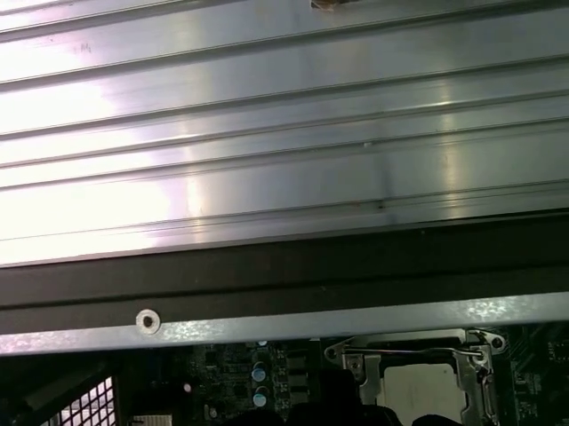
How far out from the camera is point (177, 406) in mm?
201

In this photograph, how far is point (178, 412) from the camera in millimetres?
201

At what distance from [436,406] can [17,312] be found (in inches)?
8.06

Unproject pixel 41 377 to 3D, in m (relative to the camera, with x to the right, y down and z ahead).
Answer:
(-0.082, 0.055, 0.118)

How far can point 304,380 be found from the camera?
207 mm

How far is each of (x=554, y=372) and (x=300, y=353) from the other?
0.143 metres

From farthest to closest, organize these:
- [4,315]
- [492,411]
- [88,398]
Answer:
[492,411]
[88,398]
[4,315]

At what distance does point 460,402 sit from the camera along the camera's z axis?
0.638 ft

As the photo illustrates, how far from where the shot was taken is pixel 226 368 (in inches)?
8.56

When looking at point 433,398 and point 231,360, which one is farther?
point 231,360

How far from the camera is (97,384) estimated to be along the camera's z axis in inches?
6.84

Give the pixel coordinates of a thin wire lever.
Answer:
(414,351)

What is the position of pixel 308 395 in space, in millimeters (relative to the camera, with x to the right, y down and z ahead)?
(14, 106, 209)

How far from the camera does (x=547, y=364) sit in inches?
7.76

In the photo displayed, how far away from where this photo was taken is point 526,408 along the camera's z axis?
19.7 centimetres

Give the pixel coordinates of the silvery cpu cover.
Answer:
(356, 365)

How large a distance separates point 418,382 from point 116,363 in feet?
0.546

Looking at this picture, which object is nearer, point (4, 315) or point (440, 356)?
point (4, 315)

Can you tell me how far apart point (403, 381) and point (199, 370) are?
122 mm
